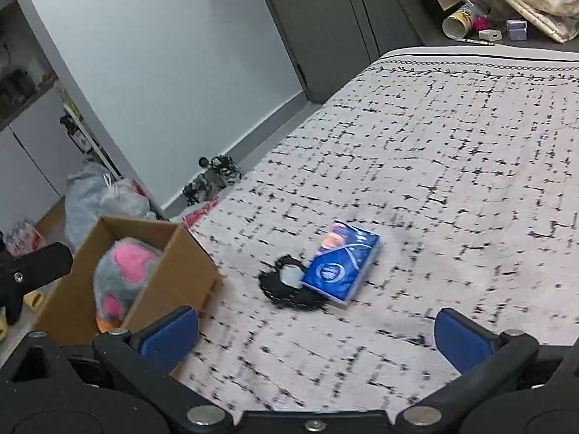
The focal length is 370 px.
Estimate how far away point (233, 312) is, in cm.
37.0
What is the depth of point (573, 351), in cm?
6.8
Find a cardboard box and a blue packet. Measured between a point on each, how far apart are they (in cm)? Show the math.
Cardboard box: pixel (185, 277), depth ≈ 34.5 cm
Blue packet: pixel (335, 271), depth ≈ 33.8 cm
Gap across the image ≈ 14.7 cm
Depth gap = 34.5 - 33.8 = 0.7 cm
Total distance = √(gap across the image² + depth gap²) = √(14.7² + 0.7²) = 14.7 cm
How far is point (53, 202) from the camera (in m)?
2.028
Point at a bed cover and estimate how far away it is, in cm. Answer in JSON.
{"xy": [527, 188], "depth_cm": 32.8}
